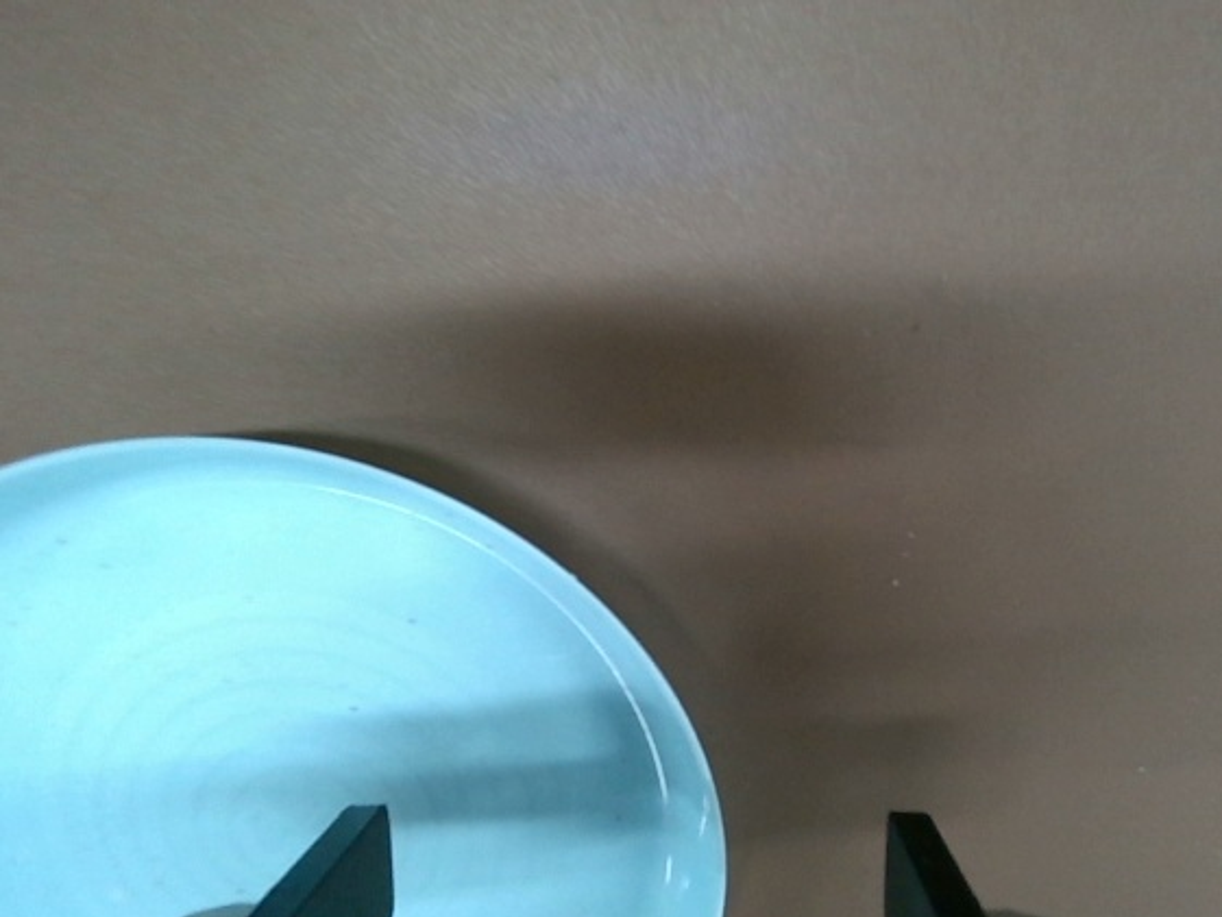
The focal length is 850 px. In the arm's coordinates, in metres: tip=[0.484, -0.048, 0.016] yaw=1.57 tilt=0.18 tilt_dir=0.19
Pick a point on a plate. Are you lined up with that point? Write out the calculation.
Plate: pixel (264, 637)
Going straight down, the gripper lands at: (648, 777)
Gap right in the picture ≈ -0.076 m
Gap up in the picture ≈ 0.036 m
Picture right, in the arm's axes = (cos(yaw), sin(yaw)) = (cos(1.57), sin(1.57)) = (0.001, 1.000)
Picture up, in the arm's axes = (-sin(yaw), cos(yaw)) = (-1.000, 0.001)
Move = gap right × picture right + gap up × picture up = -0.076 × (0.001, 1.000) + 0.036 × (-1.000, 0.001) = (-0.036, -0.076) m
Target = tip + move = (0.484, -0.048) + (-0.036, -0.076) = (0.448, -0.124) m
Length of the move = √((-0.036)² + (-0.076)²) = 0.084 m
Lined up (within 0.02 m)? 0.084 ≥ 0.02, so no
